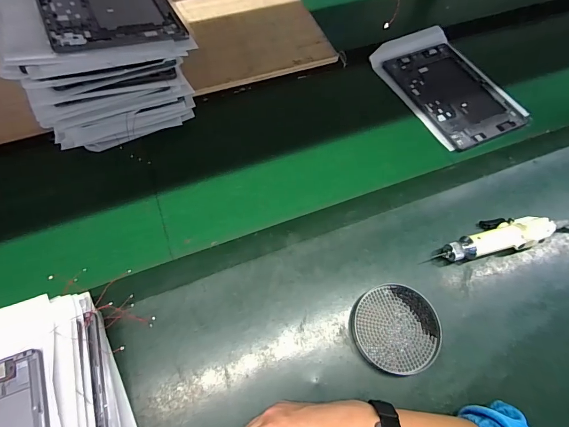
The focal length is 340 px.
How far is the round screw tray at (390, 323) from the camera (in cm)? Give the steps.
Endpoints: (397, 283), (397, 376)
Real span ≈ 12.6 cm
Apparent span = 376 - 283 = 93 px
Distance from the camera = focal length * real span / apparent span = 340 * 12.6 / 93 = 46.1 cm
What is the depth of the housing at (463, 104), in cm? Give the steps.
Endpoints: (382, 64), (526, 122)
Real span ≈ 31.0 cm
Apparent span = sqrt((526 - 382)^2 + (122 - 64)^2) = 155 px
Distance from the camera = focal length * real span / apparent span = 340 * 31.0 / 155 = 68.0 cm
